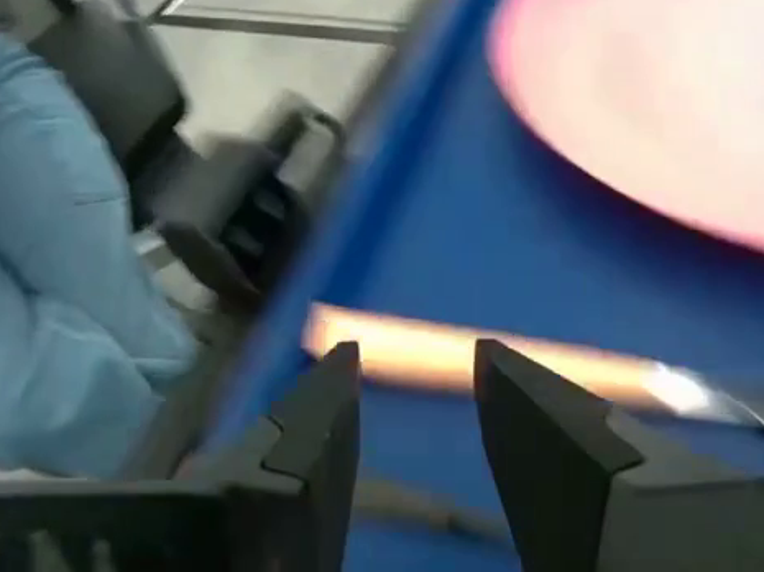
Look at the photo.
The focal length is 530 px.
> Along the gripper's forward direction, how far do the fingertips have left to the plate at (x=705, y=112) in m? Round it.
0.15m
